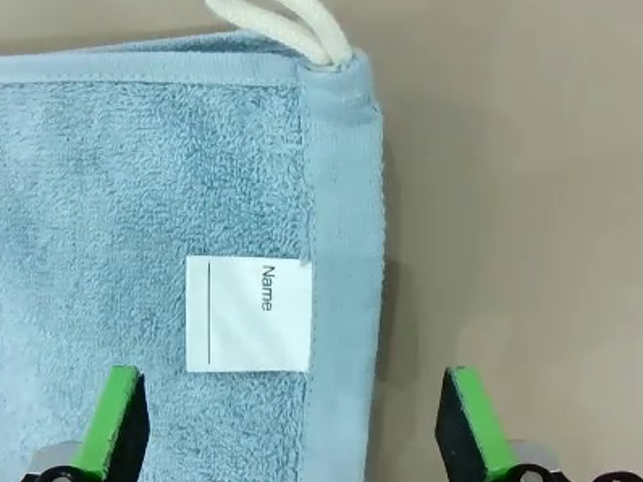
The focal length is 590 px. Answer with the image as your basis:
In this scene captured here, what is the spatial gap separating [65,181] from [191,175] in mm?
38

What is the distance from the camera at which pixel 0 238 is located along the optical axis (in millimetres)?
158

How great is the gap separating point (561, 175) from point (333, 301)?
0.230 feet

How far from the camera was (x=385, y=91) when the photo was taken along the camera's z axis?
146 millimetres

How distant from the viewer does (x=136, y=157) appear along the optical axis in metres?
0.151

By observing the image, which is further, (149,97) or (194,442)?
(194,442)

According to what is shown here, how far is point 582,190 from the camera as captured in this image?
150 millimetres

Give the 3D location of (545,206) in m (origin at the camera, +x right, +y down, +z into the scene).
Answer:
(0.061, -0.009, 0.151)

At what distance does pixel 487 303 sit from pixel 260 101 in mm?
82

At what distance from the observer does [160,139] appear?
0.149m

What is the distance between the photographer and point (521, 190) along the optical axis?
0.494ft

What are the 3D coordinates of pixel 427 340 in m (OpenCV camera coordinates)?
(0.030, 0.028, 0.162)

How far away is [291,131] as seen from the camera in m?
0.143

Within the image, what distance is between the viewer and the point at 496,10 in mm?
140

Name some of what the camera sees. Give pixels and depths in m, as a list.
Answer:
- pale blue towel [4, 257]: 0.159 m

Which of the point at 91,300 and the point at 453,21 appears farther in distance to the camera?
the point at 91,300

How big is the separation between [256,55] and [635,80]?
0.339ft

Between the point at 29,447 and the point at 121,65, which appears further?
the point at 29,447
